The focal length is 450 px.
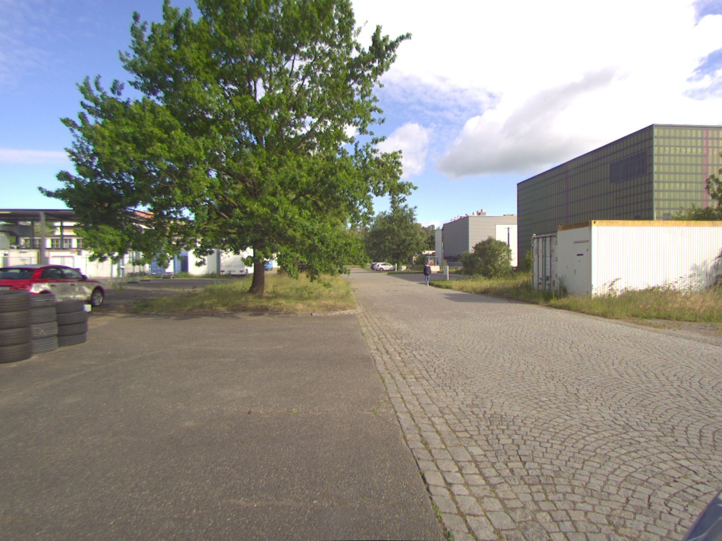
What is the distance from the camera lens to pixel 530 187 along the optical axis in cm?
4887

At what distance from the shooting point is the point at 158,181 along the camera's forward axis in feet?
44.2

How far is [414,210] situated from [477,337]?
62.9 m

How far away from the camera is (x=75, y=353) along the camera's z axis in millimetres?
7674

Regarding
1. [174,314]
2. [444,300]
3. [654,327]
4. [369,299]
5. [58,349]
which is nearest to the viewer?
[58,349]

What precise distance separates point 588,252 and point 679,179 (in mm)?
20602

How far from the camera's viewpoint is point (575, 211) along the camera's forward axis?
39.8 meters

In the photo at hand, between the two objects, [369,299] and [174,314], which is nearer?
[174,314]

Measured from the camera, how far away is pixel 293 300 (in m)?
14.8

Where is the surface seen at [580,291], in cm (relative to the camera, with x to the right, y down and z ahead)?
(812, 75, 1623)

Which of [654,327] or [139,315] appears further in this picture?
[139,315]

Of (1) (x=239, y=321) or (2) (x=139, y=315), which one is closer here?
(1) (x=239, y=321)

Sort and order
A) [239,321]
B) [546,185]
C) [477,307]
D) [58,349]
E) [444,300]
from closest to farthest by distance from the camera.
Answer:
[58,349]
[239,321]
[477,307]
[444,300]
[546,185]

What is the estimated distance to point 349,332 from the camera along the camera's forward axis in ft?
32.6

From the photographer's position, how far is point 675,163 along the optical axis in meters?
29.5

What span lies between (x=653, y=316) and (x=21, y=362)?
13501 mm

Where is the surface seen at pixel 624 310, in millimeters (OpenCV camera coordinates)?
(7186, 1052, 11932)

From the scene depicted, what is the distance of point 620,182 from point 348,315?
1153 inches

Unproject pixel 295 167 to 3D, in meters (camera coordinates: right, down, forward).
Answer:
(-1.93, -2.94, 13.32)

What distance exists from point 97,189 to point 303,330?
23.8ft

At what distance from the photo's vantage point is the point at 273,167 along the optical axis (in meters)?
14.2

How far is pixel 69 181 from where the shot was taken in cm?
1231

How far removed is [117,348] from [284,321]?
4.27 metres
